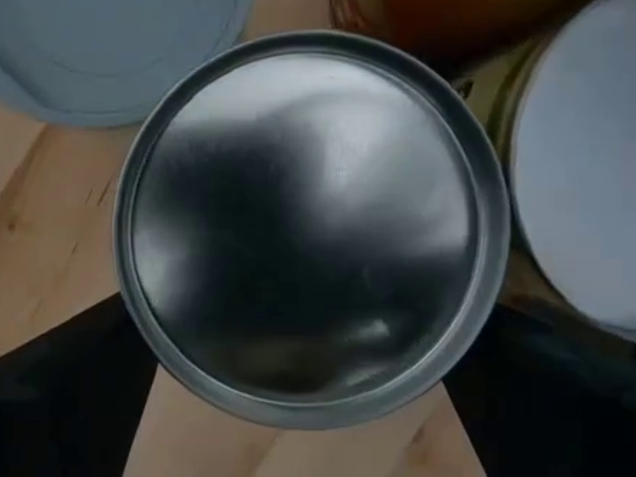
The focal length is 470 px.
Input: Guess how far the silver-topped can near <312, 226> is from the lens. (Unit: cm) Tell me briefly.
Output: The distance from the camera to the silver-topped can near <312, 226> is 8.3 centimeters.
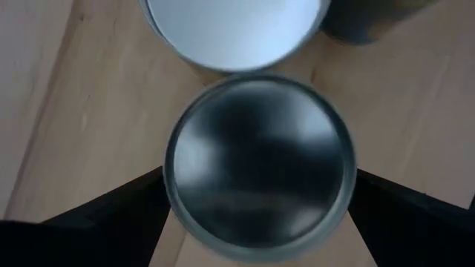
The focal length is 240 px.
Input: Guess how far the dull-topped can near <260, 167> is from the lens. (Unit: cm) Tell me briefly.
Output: The distance from the camera to the dull-topped can near <260, 167> is 7.6 centimeters.
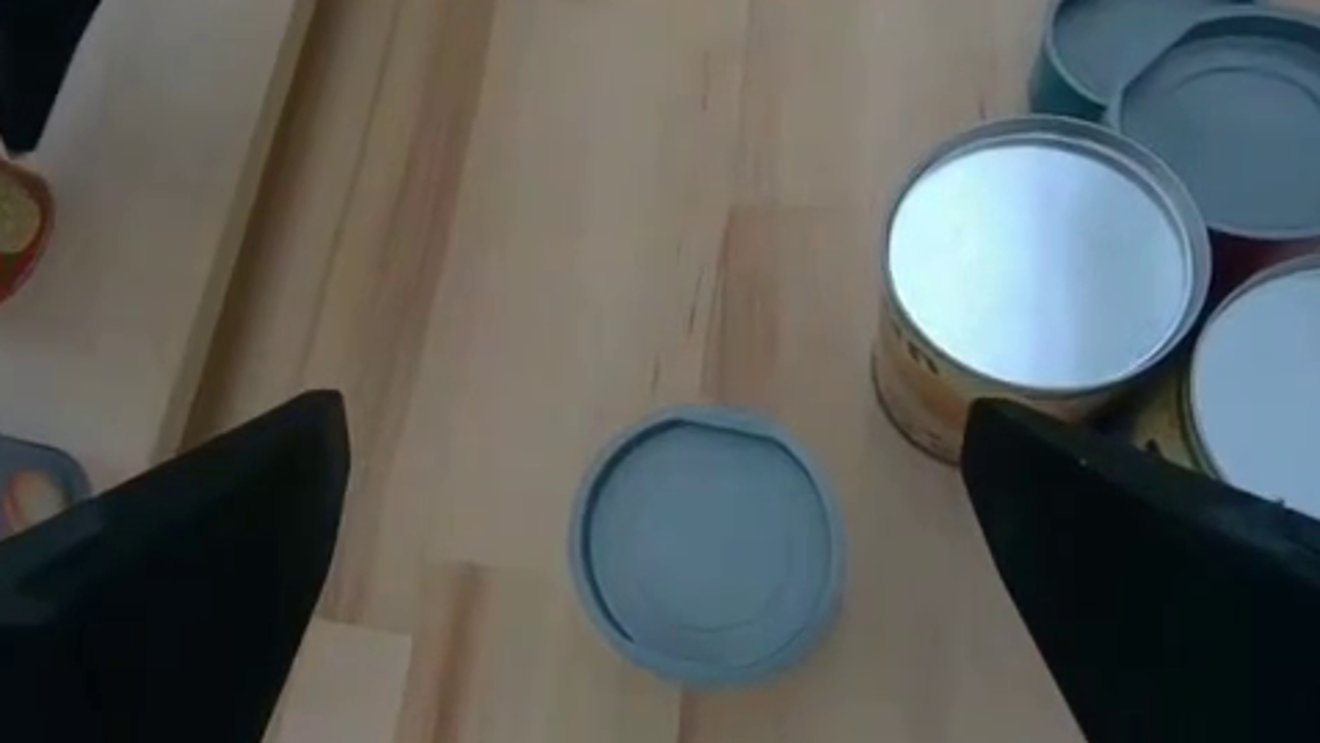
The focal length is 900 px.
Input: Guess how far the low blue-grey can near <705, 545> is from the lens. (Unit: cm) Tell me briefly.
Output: The distance from the camera to the low blue-grey can near <705, 545> is 21.6 centimeters.
